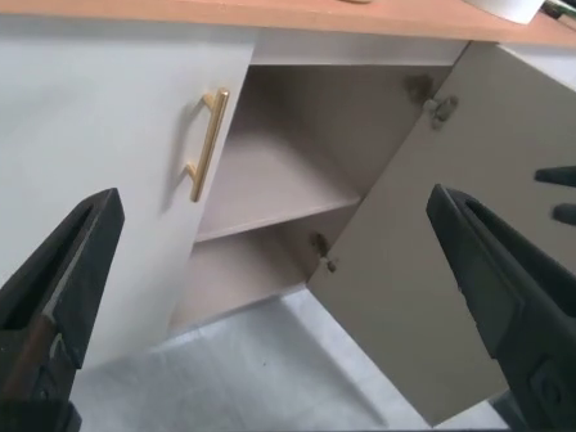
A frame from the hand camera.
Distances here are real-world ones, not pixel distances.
d(pixel (37, 268), pixel (568, 329)): 108 mm
d(pixel (514, 261), pixel (485, 223)): 17 mm
d(pixel (109, 228), pixel (102, 210)): 8 mm
range to pixel (568, 329): 81 mm
